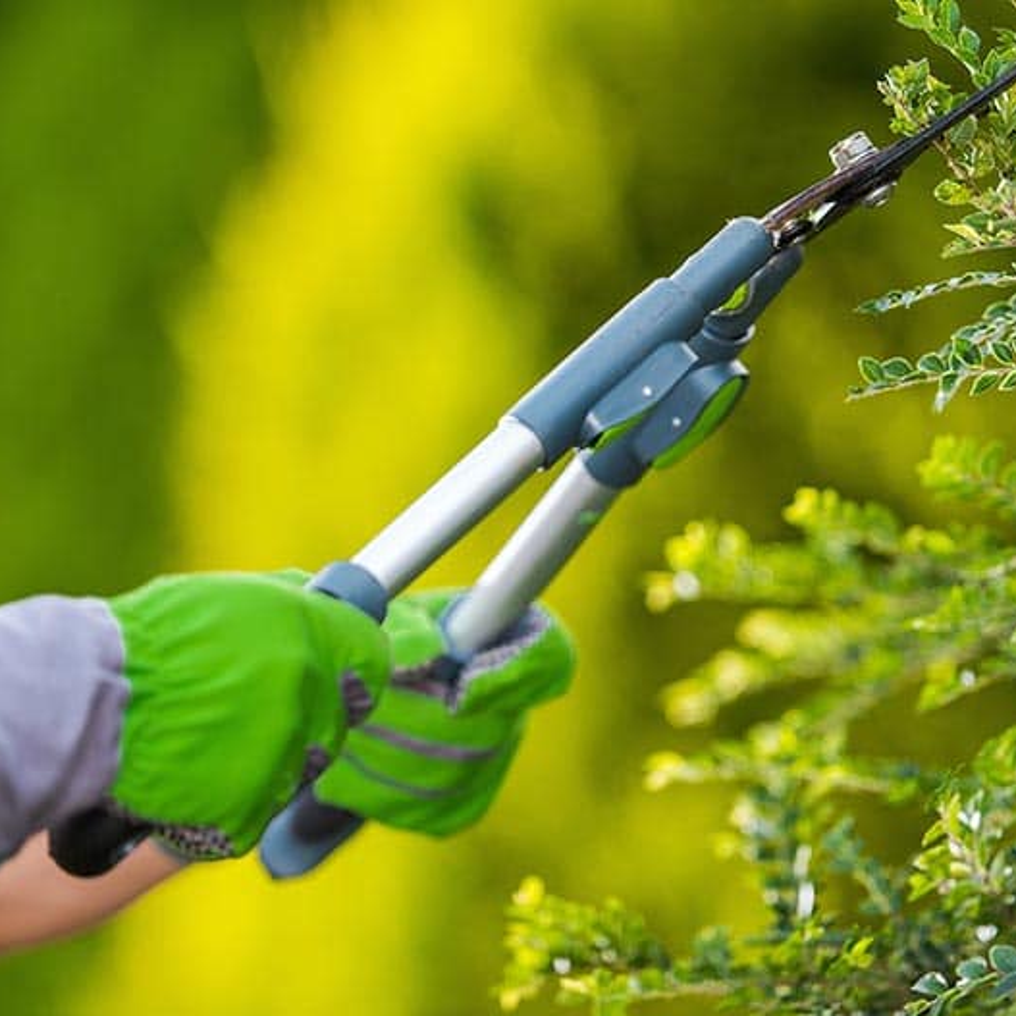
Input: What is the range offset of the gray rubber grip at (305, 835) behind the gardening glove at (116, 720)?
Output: about 0.219 meters
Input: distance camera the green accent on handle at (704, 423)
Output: about 1.079 meters
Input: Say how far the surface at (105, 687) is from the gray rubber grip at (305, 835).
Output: about 0.241 meters
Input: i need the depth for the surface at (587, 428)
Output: about 1.036 meters
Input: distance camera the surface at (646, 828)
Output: about 1.651 meters
